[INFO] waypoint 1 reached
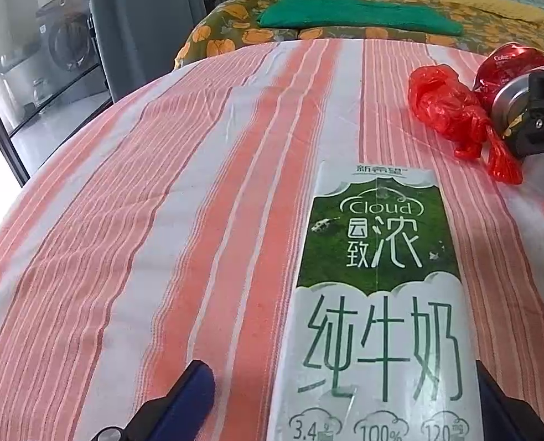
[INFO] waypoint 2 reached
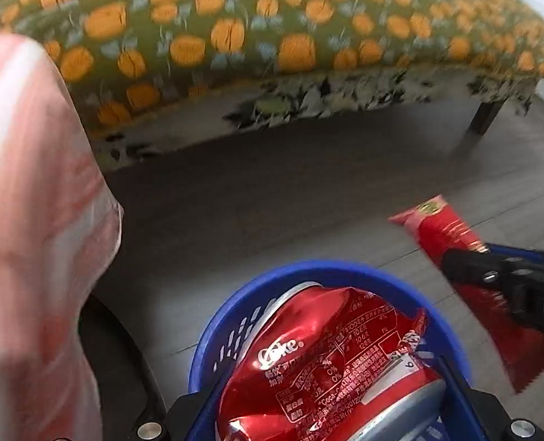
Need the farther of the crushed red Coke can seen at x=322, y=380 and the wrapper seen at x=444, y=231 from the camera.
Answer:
The wrapper
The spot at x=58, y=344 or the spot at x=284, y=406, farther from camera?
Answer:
The spot at x=58, y=344
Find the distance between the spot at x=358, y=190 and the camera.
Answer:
28.6 inches
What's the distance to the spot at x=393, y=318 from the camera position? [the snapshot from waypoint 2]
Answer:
4.2 inches
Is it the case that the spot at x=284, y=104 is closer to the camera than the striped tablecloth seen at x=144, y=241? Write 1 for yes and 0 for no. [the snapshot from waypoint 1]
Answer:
0
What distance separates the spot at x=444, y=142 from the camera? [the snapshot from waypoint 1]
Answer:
8.1 inches
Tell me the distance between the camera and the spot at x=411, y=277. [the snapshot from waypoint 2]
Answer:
23.8 inches
